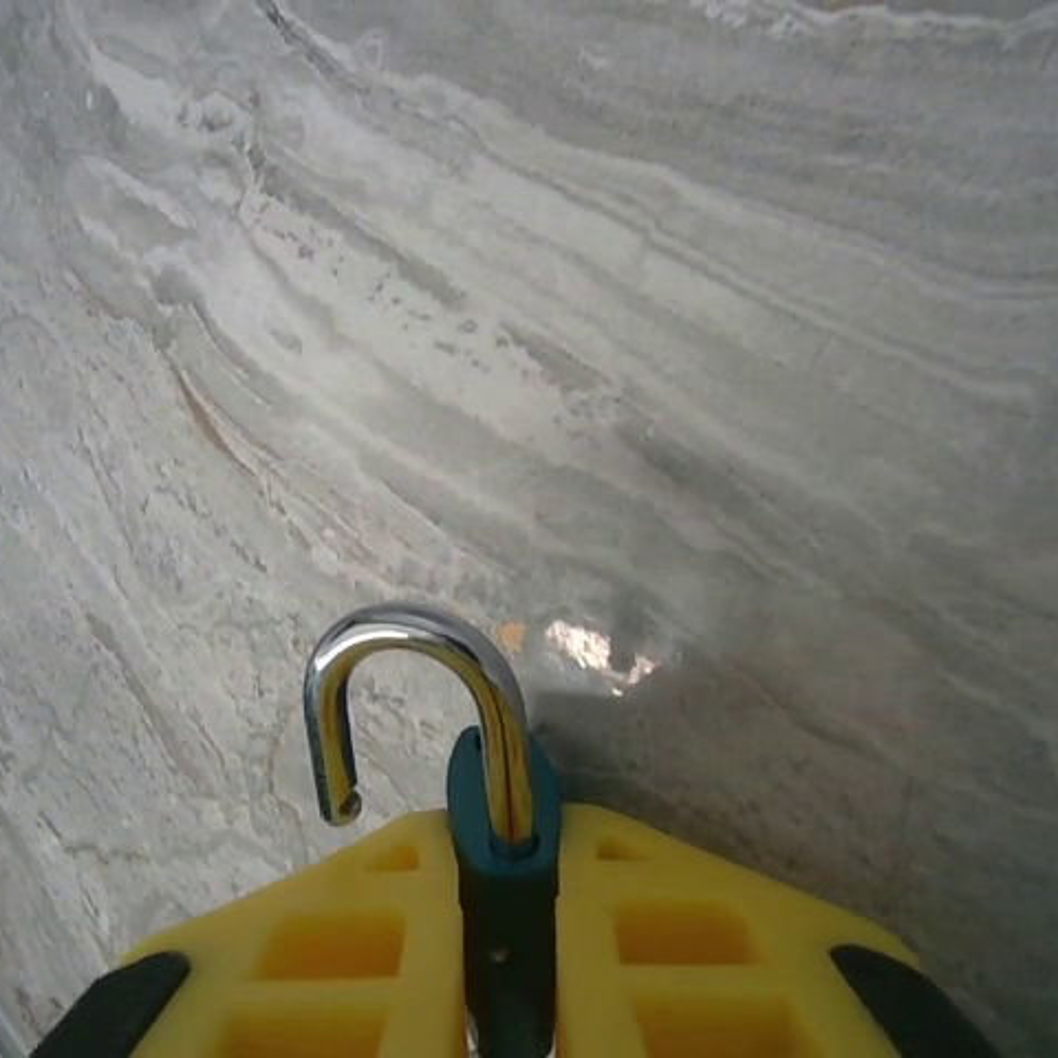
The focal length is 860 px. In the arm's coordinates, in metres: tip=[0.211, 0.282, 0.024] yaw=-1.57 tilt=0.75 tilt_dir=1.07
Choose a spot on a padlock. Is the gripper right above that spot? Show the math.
Padlock: at (503, 803)
Going straight down, the gripper lands at: (564, 820)
Offset right in the image ≈ 0.005 m, after correcting for the viewing angle (in raw pixels, the point is left of the landing spot)
Offset up in the image ≈ 0.010 m
Image right, in the arm's axes = (cos(yaw), sin(yaw)) = (cos(-1.57), sin(-1.57)) = (0.001, -1.000)
Image up, in the arm's axes = (-sin(yaw), cos(yaw)) = (1.000, 0.001)
Move = offset right × image right + offset up × image up = 0.005 × (0.001, -1.000) + 0.010 × (1.000, 0.001) = (0.010, -0.005) m
Goal = tip + move = (0.211, 0.282) + (0.010, -0.005) = (0.221, 0.277) m
Distance to move = √(0.010² + (-0.005)²) = 0.011 m
Lined up (within 0.02 m)? 0.011 < 0.02, so yes
